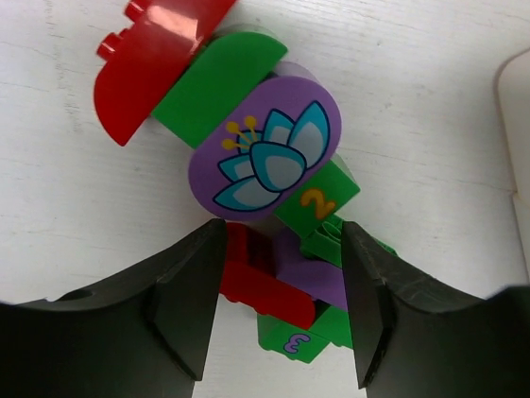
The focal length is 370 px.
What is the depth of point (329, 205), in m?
0.15
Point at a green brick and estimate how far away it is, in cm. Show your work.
Position in the image: (230, 67)
Edges: (170, 129), (263, 33)
Size in the image = √((263 - 170)² + (129 - 33)²) = 134 px
Real size ≈ 4.4 cm
Distance from the camera = focal length · real size / size in the image = 370 · 4.4 / 134 = 12.1 cm
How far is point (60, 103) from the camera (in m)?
0.15
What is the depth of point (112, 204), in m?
0.17
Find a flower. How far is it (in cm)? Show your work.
Position in the image: (276, 155)
Edges: (221, 171), (328, 143)
Size in the image = √((328 - 221)² + (171 - 143)²) = 111 px
Real size ≈ 4.0 cm
Distance from the camera = focal length · real size / size in the image = 370 · 4.0 / 111 = 13.3 cm
